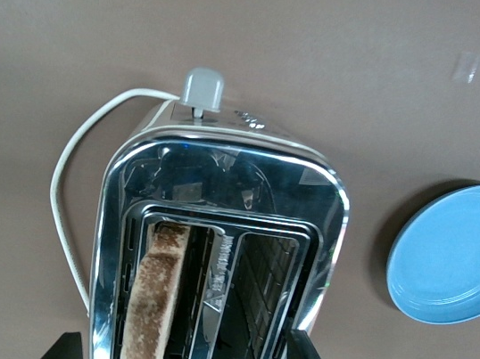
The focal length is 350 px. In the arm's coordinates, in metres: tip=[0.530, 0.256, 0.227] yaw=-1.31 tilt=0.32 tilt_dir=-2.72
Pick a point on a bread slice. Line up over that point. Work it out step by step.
Bread slice: at (157, 279)
Going straight down, the gripper lands at: (186, 268)
Gap right in the image ≈ -0.015 m
Gap up in the image ≈ 0.018 m, ignoring height (the point only appears below the landing spot because of the viewpoint)
Image right, in the arm's axes = (cos(yaw), sin(yaw)) = (cos(-1.31), sin(-1.31)) = (0.258, -0.966)
Image up, in the arm's axes = (-sin(yaw), cos(yaw)) = (0.966, 0.258)
Move = gap right × image right + gap up × image up = -0.015 × (0.258, -0.966) + 0.018 × (0.966, 0.258) = (0.014, 0.019) m
New position = tip + move = (0.530, 0.256) + (0.014, 0.019) = (0.544, 0.275) m
Length of the move = √(0.014² + 0.019²) = 0.024 m
Lined up before the move (within 0.02 m)? 0.024 ≥ 0.02, so no
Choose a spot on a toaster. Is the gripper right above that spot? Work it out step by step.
Toaster: at (260, 199)
Going straight down, the gripper lands at: (186, 268)
Gap right in the image ≈ 0.045 m
Gap up in the image ≈ 0.048 m
Image right, in the arm's axes = (cos(yaw), sin(yaw)) = (cos(-1.31), sin(-1.31)) = (0.258, -0.966)
Image up, in the arm's axes = (-sin(yaw), cos(yaw)) = (0.966, 0.258)
Move = gap right × image right + gap up × image up = 0.045 × (0.258, -0.966) + 0.048 × (0.966, 0.258) = (0.058, -0.031) m
New position = tip + move = (0.530, 0.256) + (0.058, -0.031) = (0.588, 0.225) m
Length of the move = √(0.058² + (-0.031)²) = 0.066 m
Lined up (within 0.02 m)? 0.066 ≥ 0.02, so no
